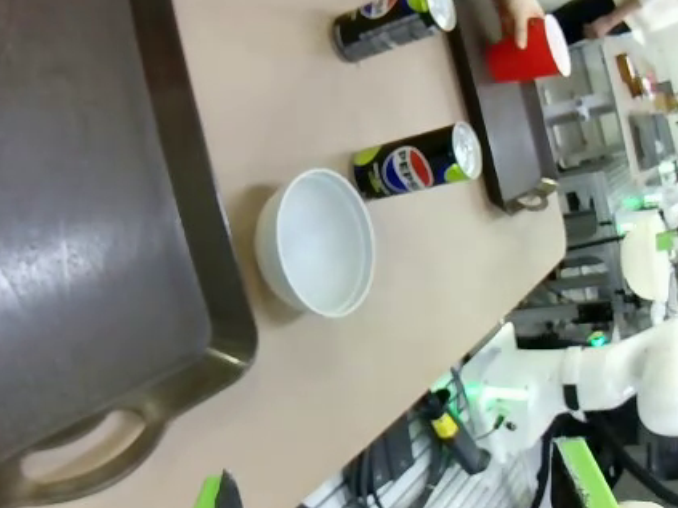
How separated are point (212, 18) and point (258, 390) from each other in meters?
0.30

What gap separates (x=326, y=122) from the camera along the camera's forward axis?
1.735 feet

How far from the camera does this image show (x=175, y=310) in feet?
1.30

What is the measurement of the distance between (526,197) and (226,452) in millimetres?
543

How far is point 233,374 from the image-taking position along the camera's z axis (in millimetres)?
391

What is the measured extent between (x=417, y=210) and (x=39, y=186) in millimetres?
402

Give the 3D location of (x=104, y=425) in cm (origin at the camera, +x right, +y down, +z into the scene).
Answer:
(-15.1, 11.0, 34.3)

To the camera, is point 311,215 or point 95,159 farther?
point 311,215

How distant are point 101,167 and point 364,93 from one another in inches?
12.00

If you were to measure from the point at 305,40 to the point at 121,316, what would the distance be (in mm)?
307

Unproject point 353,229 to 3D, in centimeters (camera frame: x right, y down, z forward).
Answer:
(1.2, -2.0, 49.0)

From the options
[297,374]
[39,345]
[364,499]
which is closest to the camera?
[39,345]

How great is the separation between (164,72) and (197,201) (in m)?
0.09

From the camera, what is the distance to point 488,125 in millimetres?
740

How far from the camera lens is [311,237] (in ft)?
1.59

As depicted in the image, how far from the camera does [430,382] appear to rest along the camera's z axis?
0.60 m

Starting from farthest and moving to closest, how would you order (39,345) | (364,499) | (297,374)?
(364,499), (297,374), (39,345)

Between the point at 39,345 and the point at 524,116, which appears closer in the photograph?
the point at 39,345

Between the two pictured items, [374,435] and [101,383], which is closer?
[101,383]

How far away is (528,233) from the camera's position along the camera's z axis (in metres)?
0.84

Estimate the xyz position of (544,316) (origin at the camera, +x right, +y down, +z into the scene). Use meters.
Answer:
(0.729, 0.224, 1.977)

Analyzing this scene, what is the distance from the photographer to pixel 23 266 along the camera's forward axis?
30.6 centimetres

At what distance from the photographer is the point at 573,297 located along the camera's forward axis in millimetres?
1939
